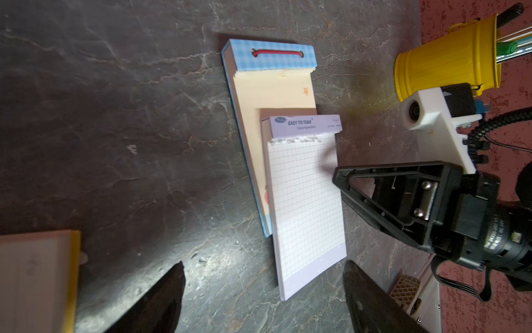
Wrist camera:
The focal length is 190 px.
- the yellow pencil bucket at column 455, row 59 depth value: 0.273 meters
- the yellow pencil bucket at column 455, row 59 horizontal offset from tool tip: right by 0.280 meters
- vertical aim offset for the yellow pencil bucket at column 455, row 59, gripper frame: up by 0.094 meters
